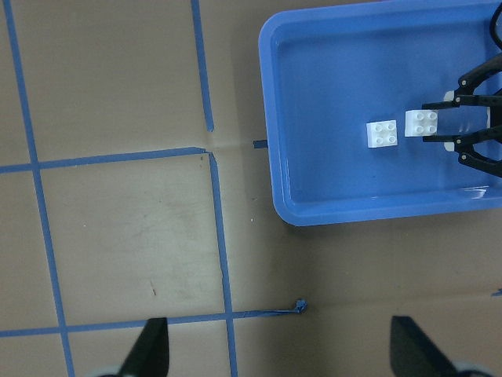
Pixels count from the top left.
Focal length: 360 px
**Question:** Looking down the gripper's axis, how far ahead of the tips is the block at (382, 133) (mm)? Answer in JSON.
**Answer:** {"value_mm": 318}

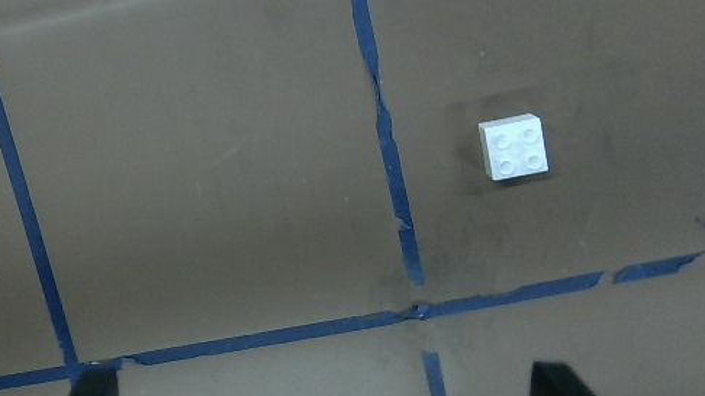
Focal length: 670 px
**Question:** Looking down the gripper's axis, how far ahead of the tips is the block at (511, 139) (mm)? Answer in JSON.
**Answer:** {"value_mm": 234}

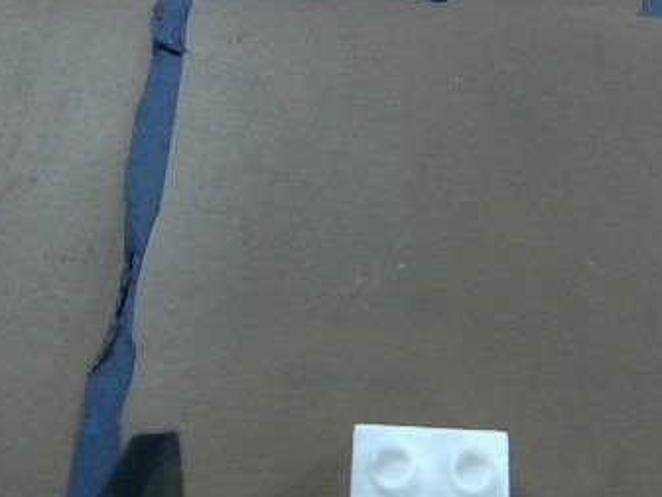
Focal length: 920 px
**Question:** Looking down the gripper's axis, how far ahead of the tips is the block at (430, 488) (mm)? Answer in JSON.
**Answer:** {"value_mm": 19}

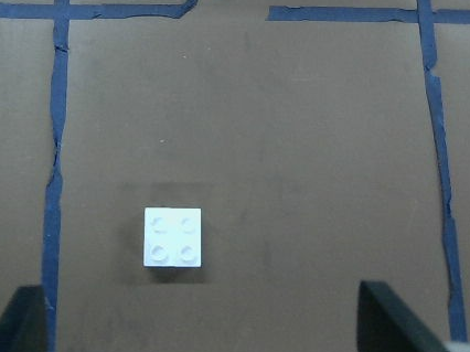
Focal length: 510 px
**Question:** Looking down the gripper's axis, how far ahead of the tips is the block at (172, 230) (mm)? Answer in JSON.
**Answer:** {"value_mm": 123}

